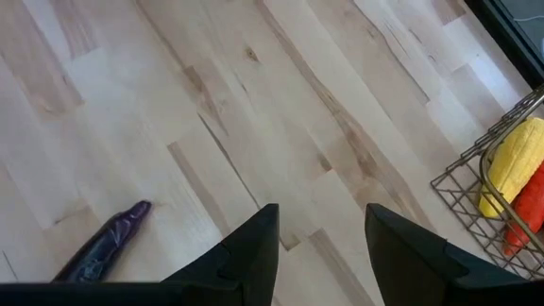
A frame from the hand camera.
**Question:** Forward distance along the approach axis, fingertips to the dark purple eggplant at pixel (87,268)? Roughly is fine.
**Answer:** about 4 inches

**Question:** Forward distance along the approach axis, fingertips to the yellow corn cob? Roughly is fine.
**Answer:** about 8 inches

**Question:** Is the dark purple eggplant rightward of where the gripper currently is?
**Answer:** no

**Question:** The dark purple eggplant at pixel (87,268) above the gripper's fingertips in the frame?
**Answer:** no

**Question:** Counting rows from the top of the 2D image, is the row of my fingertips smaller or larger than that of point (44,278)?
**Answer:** smaller

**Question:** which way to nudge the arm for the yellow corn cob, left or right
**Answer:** right

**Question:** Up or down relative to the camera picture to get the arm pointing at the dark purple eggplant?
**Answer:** down

